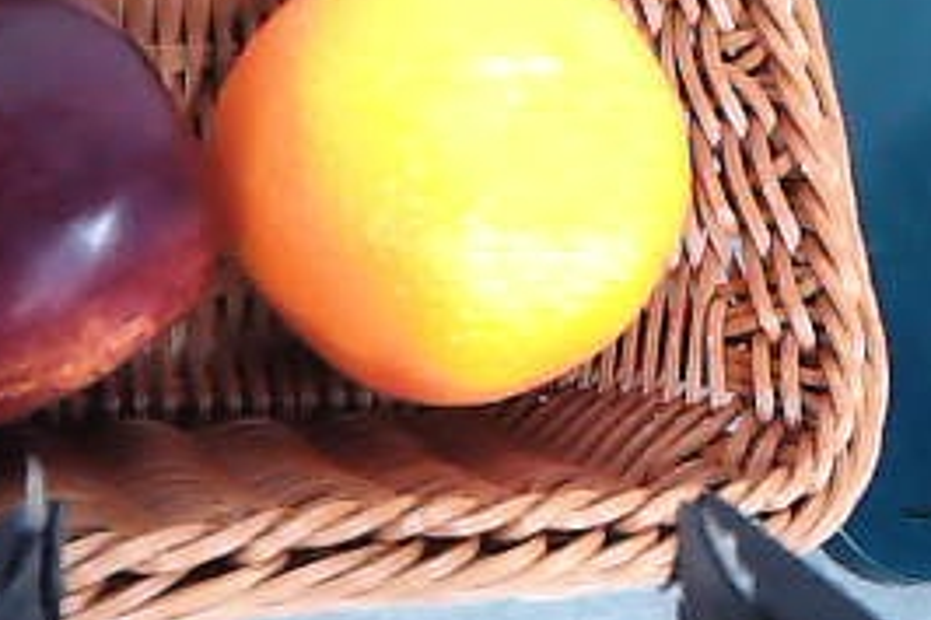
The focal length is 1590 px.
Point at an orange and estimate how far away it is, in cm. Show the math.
Position in the image: (453, 131)
Endpoints: (290, 0), (622, 331)
Size in the image = √((622 - 290)² + (331 - 0)²) = 469 px
Actual size ≈ 7.4 cm
Depth = focal length · actual size / size in the image = 1590 · 7.4 / 469 = 25.1 cm
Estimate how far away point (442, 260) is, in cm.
23.5
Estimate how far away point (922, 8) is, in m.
0.371
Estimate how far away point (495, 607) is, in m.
0.294
